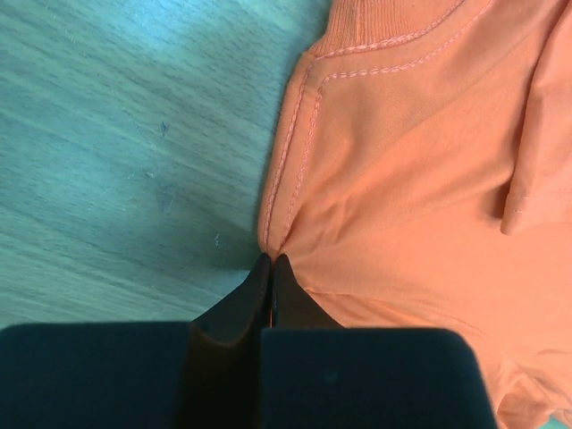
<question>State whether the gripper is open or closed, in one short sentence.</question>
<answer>The gripper is closed, with its tips together.</answer>
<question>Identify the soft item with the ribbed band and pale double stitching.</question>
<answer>It is an orange garment, most likely a shirt.</answer>
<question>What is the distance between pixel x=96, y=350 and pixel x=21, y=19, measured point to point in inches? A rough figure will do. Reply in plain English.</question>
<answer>Pixel x=96, y=350 and pixel x=21, y=19 sit about 5 in from each other.</answer>
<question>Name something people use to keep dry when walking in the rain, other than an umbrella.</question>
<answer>A raincoat</answer>
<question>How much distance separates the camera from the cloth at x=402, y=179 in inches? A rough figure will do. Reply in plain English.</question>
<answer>The cloth at x=402, y=179 has a depth from the camera of 6 in.</answer>
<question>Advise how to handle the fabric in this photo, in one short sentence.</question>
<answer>Pinch it firmly by the edge and lift it slowly so that it doesn't slip or bunch up.</answer>
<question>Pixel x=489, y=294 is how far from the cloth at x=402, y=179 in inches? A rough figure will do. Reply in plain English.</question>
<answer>A string stretched from the cloth at x=402, y=179 to pixel x=489, y=294 would measure 4 in.</answer>
